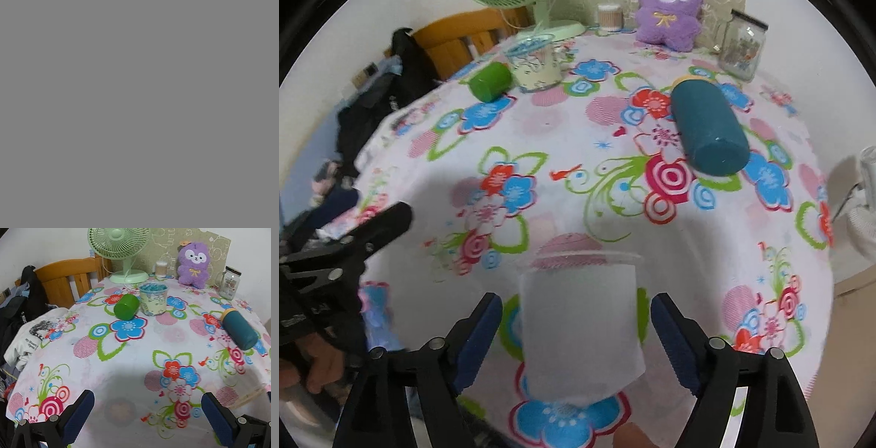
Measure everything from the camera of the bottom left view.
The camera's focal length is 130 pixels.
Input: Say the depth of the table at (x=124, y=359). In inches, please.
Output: 9.0 in.
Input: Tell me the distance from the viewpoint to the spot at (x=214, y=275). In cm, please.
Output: 49.5 cm.
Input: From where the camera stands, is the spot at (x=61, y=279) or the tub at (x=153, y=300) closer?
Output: The tub at (x=153, y=300).
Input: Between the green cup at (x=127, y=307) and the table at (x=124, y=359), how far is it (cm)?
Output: 11.8 cm.
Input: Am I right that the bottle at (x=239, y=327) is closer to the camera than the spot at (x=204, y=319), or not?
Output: Yes.
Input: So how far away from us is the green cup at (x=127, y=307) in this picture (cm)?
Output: 28.1 cm.
